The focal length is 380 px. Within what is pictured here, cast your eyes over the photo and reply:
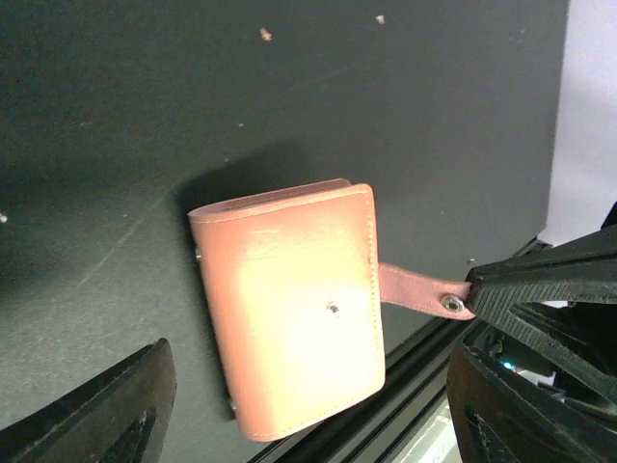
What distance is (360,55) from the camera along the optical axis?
0.209 metres

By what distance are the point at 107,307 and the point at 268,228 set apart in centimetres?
6.2

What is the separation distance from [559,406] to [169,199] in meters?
0.129

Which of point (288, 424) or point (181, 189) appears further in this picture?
point (288, 424)

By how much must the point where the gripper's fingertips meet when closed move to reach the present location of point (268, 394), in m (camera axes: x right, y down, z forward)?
(-0.018, 0.035, 0.064)

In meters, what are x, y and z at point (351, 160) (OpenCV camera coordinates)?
(0.024, -0.042, 0.216)

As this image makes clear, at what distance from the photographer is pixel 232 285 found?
144mm

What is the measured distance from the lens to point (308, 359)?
165 mm

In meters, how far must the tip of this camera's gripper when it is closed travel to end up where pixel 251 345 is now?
0.063

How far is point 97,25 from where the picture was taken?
0.115m

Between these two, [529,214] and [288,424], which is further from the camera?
[529,214]

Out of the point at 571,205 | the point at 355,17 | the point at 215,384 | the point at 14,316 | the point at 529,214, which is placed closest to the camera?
the point at 14,316

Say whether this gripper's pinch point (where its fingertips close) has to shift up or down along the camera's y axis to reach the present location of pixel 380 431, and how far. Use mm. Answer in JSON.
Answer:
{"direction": "down", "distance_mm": 116}

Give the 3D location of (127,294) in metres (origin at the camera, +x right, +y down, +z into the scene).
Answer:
(-0.064, 0.021, 0.133)

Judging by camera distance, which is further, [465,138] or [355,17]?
[465,138]

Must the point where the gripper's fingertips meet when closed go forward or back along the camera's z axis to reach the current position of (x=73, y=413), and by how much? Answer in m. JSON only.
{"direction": "back", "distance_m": 0.036}

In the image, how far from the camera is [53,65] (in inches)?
4.28

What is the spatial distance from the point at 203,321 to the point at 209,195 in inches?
2.08

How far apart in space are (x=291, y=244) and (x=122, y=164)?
0.218 ft

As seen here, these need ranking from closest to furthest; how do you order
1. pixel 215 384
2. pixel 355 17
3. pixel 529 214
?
1. pixel 215 384
2. pixel 355 17
3. pixel 529 214

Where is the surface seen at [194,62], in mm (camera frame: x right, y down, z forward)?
(-43, -64, 140)

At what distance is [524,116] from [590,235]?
35.7cm

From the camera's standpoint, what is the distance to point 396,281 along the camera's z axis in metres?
0.174

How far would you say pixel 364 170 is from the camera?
0.743 feet

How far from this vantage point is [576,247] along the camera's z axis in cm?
15.1

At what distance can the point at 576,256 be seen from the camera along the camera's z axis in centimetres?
14.7

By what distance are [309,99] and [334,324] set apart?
108 mm
